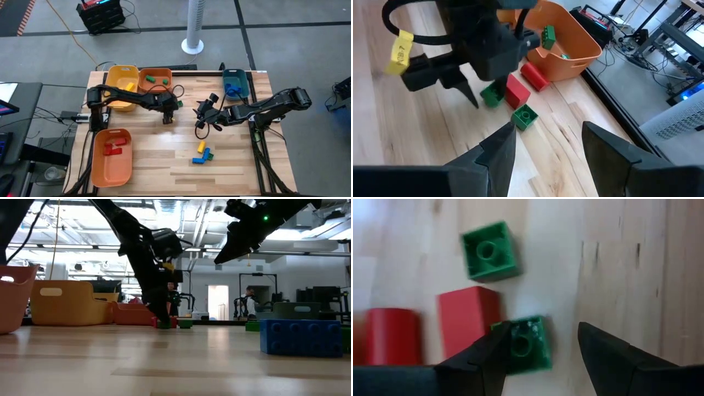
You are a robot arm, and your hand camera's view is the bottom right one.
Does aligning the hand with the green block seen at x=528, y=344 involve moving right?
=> No.
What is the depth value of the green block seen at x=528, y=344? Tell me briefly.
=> Around 10.7cm.
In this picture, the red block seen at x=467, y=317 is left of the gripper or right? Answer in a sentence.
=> Pretty sure it's left.
